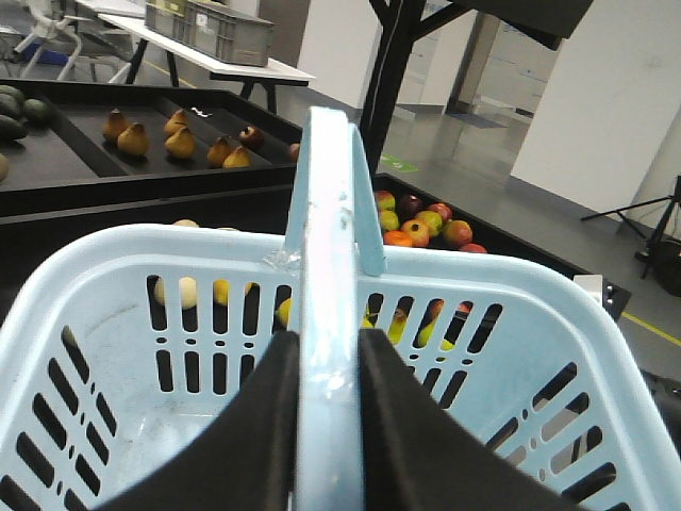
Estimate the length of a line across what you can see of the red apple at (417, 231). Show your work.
True span: about 7.1 cm
Opposite edges: (409, 220), (427, 244)
Apparent span = sqrt((427 - 409)^2 + (244 - 220)^2) = 30 px
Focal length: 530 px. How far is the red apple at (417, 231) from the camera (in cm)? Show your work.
Depth = focal length * true span / apparent span = 530 * 7.1 / 30 = 125.4 cm
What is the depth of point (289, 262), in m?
0.266
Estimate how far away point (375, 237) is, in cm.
24.6
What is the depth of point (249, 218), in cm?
123.3
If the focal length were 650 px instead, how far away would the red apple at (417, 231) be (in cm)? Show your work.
Depth = focal length * true span / apparent span = 650 * 7.1 / 30 = 153.8 cm
